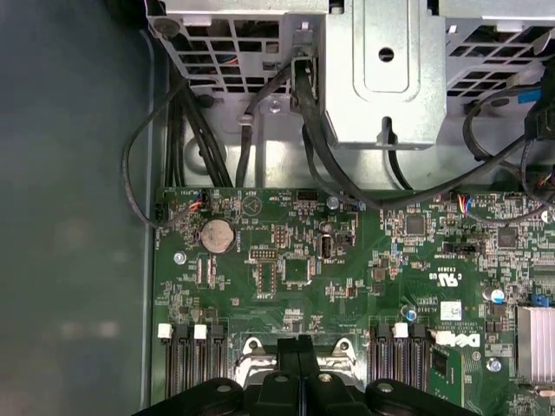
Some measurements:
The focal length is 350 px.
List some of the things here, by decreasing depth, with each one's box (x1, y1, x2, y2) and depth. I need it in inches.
black cable: [164, 123, 173, 187]; 8.9 in
black cable: [182, 86, 232, 187]; 8.7 in
black cable: [388, 150, 414, 190]; 8.6 in
black cable: [302, 126, 359, 206]; 8.4 in
green circuit board: [152, 188, 555, 415]; 8.4 in
black cable: [465, 207, 545, 225]; 8.3 in
black memory slot: [376, 339, 394, 379]; 8.2 in
black memory slot: [165, 341, 173, 399]; 8.1 in
black memory slot: [394, 339, 409, 384]; 8.1 in
black cable: [520, 140, 555, 208]; 8.1 in
black memory slot: [409, 339, 424, 390]; 8.0 in
black cable: [462, 86, 538, 179]; 8.0 in
black memory slot: [421, 340, 431, 393]; 8.0 in
silver heat sink: [518, 307, 555, 384]; 7.9 in
black cable: [235, 65, 291, 187]; 7.4 in
black cable: [294, 67, 525, 210]; 5.8 in
perforated metal drive cage: [149, 0, 555, 149]; 5.3 in

